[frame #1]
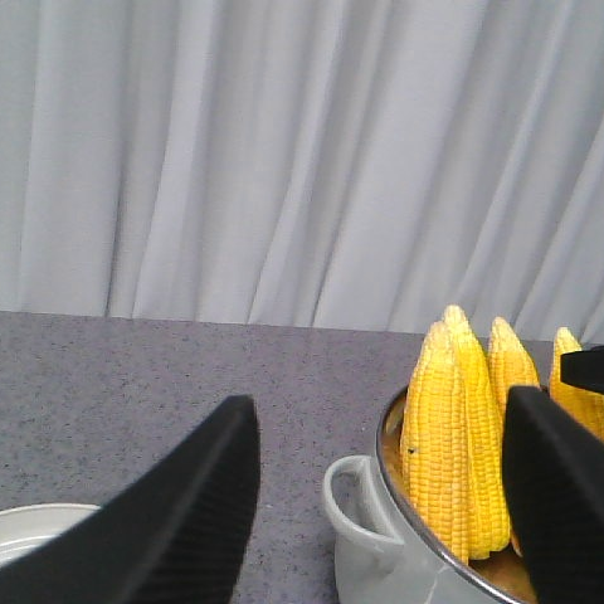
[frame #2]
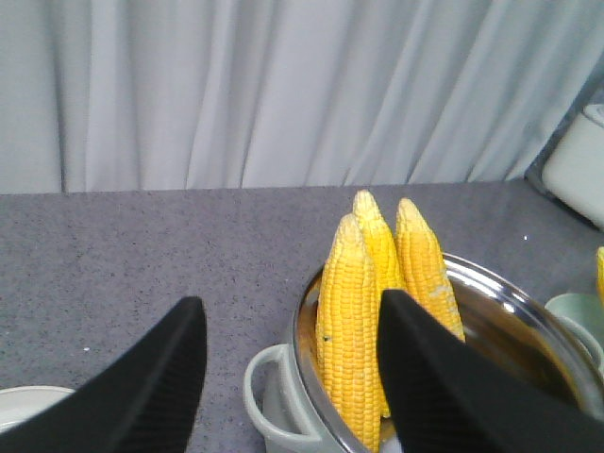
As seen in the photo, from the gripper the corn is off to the right.
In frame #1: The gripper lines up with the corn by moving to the right.
